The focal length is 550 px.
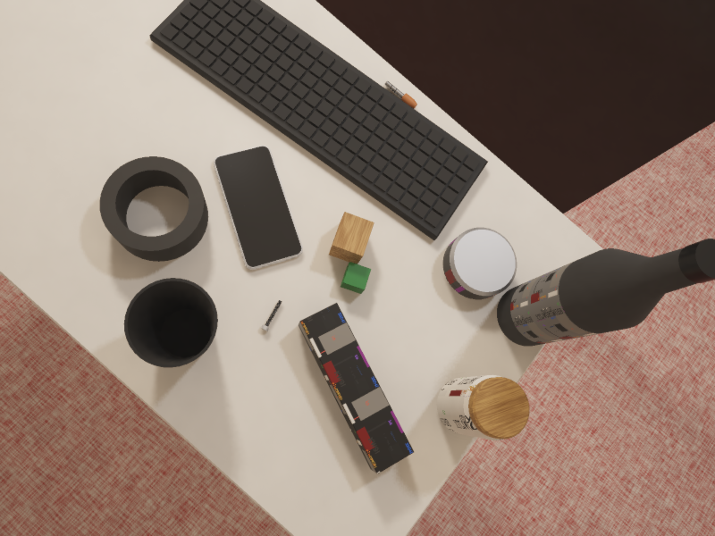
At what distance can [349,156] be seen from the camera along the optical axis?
26.72 inches

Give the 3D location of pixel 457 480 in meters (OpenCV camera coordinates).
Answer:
(0.236, 0.503, 1.304)

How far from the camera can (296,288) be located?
2.130 ft

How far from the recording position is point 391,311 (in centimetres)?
66.1

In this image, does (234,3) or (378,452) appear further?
(234,3)

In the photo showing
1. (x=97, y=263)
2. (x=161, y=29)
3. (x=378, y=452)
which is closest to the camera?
(x=378, y=452)

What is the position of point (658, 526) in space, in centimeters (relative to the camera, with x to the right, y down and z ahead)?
(74.2, 63.8, 135.7)

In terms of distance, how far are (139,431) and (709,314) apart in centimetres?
149.6

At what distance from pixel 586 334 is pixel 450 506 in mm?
890

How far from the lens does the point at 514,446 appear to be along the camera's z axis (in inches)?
52.91

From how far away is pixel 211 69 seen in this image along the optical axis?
0.677 metres

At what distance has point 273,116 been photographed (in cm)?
67.8

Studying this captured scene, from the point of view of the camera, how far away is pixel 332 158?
2.225ft

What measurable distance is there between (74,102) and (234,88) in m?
0.189

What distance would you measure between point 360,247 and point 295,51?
27.6 centimetres

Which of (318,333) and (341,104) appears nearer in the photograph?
(318,333)

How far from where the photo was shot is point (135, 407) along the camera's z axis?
1227 mm

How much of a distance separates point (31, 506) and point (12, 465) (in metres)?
0.096

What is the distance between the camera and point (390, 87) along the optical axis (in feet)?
2.361

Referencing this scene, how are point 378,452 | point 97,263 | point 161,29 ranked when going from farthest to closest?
point 161,29
point 97,263
point 378,452

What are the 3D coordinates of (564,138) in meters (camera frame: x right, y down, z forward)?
(0.392, -0.245, 1.043)

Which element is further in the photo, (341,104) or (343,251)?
(341,104)

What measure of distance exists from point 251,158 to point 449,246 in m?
0.264
